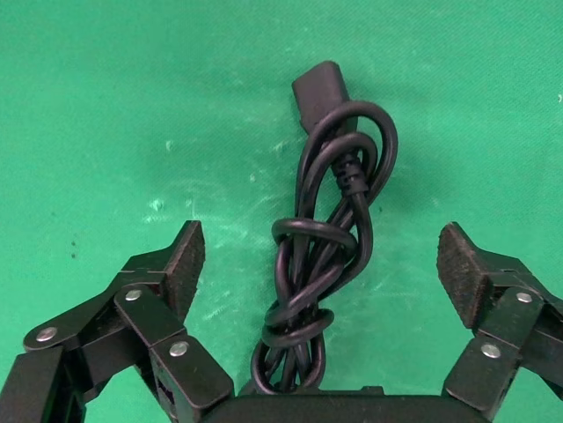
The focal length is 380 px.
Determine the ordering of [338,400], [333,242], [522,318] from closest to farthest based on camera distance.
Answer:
1. [338,400]
2. [522,318]
3. [333,242]

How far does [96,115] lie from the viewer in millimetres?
191

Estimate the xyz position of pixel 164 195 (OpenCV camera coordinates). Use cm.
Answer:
(-6.0, -0.8, 19.8)

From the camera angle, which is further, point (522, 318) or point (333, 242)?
point (333, 242)

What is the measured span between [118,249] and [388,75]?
0.163 m

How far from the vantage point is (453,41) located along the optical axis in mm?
180

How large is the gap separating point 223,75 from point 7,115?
0.355 feet

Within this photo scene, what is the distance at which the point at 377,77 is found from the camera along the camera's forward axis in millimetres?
184

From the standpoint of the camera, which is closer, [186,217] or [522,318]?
[522,318]

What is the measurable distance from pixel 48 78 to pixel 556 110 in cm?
25.0

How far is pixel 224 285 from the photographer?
0.206m

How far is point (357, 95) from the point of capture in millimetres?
186

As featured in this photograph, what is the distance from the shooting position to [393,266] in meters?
0.202

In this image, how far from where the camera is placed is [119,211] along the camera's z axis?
0.200m

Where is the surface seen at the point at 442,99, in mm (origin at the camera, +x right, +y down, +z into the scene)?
(79, -55, 185)

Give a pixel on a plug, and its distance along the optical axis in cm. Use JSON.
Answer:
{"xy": [320, 92], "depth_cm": 17.0}

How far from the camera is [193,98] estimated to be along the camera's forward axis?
188 millimetres

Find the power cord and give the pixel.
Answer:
(324, 256)
